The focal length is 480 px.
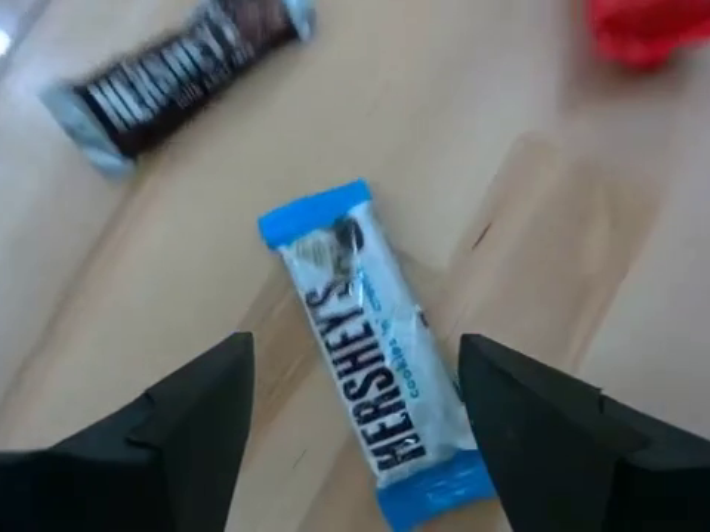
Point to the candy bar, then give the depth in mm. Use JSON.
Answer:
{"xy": [383, 352], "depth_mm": 126}

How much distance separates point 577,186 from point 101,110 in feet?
0.463

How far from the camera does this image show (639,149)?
0.463 ft

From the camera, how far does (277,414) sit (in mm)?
134

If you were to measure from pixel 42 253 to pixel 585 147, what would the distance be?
0.169 metres

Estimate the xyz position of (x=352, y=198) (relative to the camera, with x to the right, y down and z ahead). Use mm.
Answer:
(-1, -19, 136)

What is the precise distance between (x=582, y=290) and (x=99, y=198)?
0.483ft

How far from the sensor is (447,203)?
142 mm

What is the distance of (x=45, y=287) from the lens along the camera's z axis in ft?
0.473

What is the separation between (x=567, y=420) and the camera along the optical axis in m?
0.071

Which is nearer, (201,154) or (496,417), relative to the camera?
(496,417)

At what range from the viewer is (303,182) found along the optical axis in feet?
0.477

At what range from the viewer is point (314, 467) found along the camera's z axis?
5.16 inches

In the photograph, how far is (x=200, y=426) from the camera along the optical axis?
68mm

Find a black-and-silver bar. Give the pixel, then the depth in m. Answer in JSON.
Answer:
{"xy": [181, 70], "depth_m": 0.140}

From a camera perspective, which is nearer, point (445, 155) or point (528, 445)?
point (528, 445)

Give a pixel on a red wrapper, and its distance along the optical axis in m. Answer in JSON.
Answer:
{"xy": [657, 27], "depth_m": 0.133}

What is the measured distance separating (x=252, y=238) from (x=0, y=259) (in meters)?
0.085

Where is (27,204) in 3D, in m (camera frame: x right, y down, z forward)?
(-0.109, -0.020, 0.150)

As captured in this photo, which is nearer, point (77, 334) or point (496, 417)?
point (496, 417)
